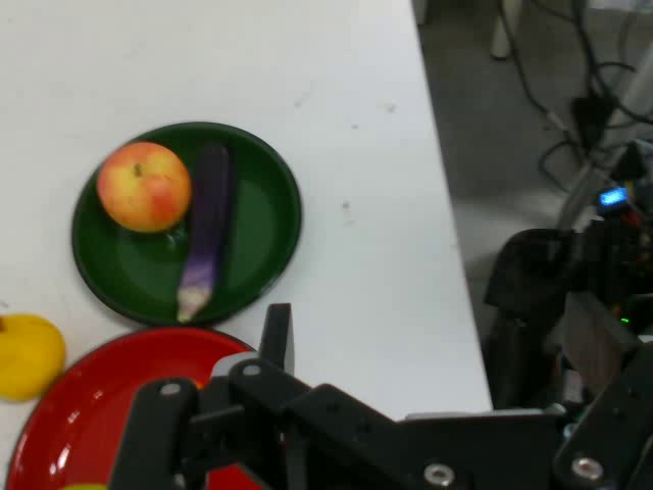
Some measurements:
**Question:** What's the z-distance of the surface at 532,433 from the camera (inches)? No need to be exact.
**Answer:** 4 in

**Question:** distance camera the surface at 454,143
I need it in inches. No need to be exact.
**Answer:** 54 in

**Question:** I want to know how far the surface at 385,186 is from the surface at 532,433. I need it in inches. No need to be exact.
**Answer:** 21 in

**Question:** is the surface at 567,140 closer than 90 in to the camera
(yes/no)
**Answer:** Yes

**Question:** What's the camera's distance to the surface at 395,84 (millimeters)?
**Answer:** 702 mm

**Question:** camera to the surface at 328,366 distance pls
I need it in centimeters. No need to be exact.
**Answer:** 56 cm

